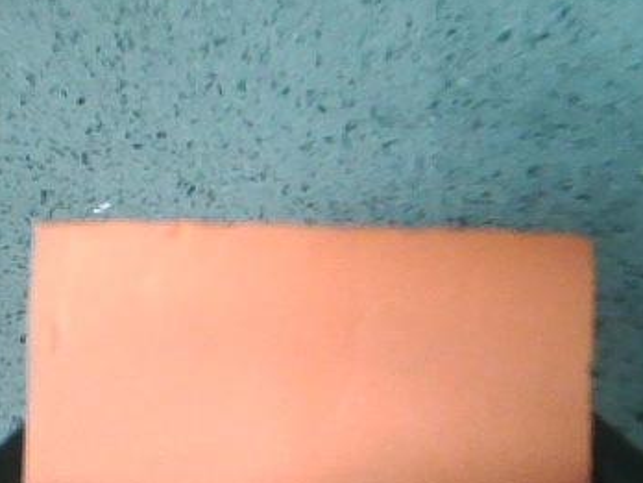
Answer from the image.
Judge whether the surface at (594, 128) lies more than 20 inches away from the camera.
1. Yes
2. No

2.

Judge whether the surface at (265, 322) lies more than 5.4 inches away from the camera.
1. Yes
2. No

2.

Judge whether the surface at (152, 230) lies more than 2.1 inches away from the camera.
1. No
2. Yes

2.

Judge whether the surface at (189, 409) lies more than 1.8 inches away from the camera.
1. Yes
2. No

1.

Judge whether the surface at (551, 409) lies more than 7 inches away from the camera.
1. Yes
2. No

2.

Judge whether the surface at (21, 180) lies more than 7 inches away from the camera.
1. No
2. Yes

2.

